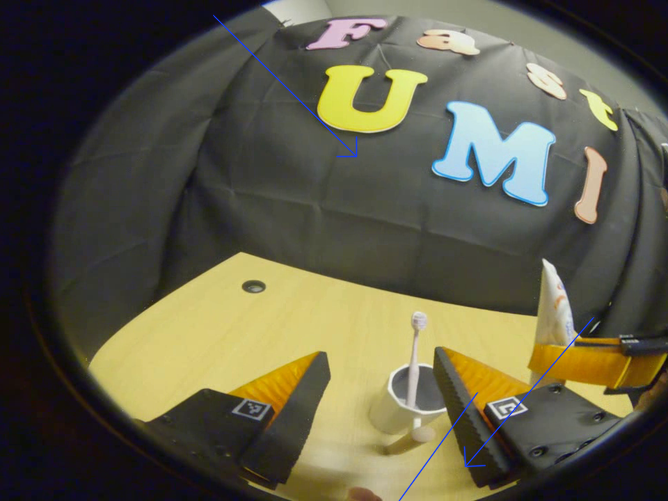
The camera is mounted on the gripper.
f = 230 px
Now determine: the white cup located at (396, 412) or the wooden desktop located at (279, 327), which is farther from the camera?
The wooden desktop
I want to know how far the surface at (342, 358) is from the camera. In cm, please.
Approx. 33.8 centimetres
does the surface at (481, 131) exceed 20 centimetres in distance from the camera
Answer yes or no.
Yes
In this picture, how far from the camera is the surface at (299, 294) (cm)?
Approx. 52.4 centimetres
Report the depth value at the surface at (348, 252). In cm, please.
Approx. 67.6 centimetres
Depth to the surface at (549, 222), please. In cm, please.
Approx. 46.3 centimetres
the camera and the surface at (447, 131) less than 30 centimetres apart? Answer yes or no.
No
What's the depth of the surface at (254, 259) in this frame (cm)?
Approx. 66.9 centimetres
